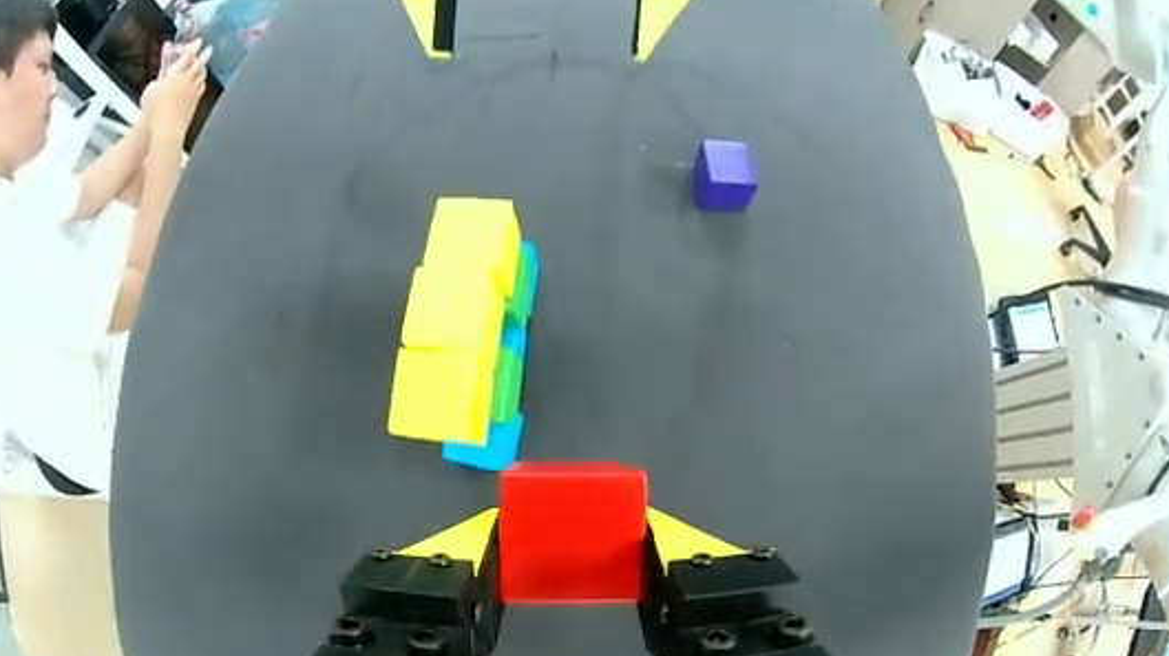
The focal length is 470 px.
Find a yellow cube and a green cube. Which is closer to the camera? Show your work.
Yellow cube: pixel (443, 389), depth ≈ 15.6 cm
Green cube: pixel (511, 363), depth ≈ 19.2 cm
Compare the depths: 15.6 < 19.2
Closer to the camera: yellow cube
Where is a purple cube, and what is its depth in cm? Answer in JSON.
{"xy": [728, 180], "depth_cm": 23.9}
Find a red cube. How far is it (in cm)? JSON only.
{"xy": [571, 515], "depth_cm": 9.4}
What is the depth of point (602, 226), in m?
0.267
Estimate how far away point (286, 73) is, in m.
0.324
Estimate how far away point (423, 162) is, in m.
0.284
